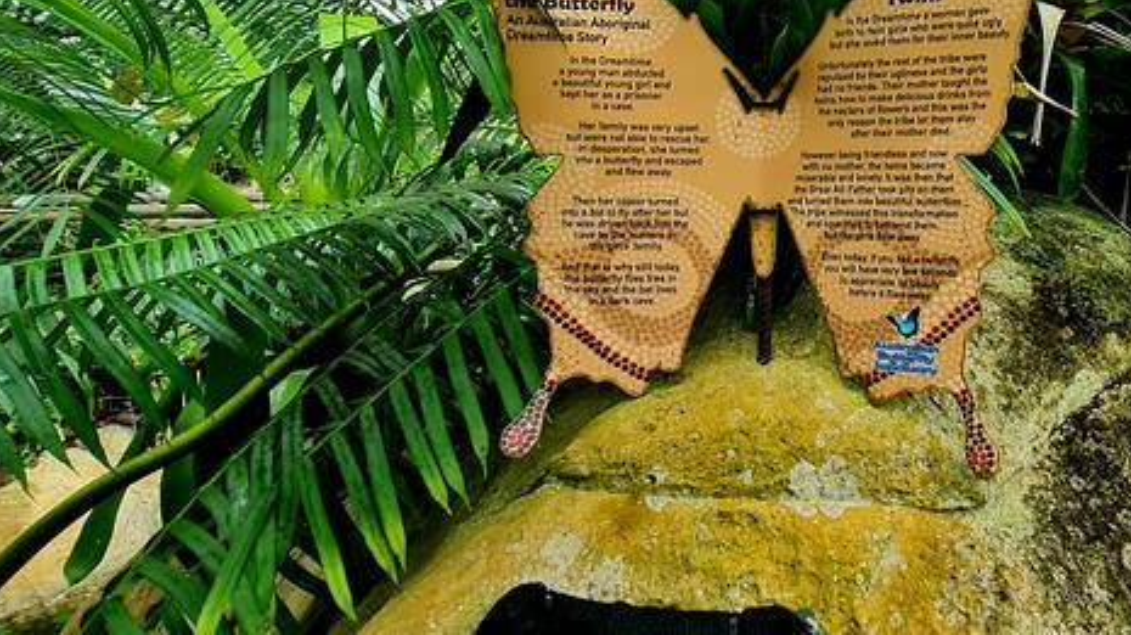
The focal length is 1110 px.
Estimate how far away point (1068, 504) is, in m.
1.10
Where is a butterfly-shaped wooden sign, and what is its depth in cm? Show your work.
Pixel: (762, 156)
Edges: (548, 181), (996, 132)
Size in the image = √((996 - 548)² + (181 - 132)²) = 451 px
True size ≈ 48.0 cm
Distance = focal length × true size / size in the image = 1110 × 48.0 / 451 = 118.1 cm
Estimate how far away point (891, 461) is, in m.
1.11
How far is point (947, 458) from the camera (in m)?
1.12
